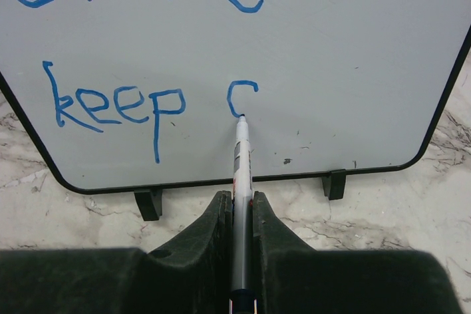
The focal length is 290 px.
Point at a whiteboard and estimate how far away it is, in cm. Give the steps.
Location: (124, 74)
Endpoints: (6, 96), (447, 96)
Apparent size = 447 − 6 = 441 px
Physical size ≈ 29.6 cm
Distance from the camera = focal length × physical size / apparent size = 290 × 29.6 / 441 = 19.5 cm
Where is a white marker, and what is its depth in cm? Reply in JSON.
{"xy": [241, 295], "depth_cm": 9.5}
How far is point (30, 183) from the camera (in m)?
0.26
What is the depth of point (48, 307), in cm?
3.0
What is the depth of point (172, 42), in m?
0.17
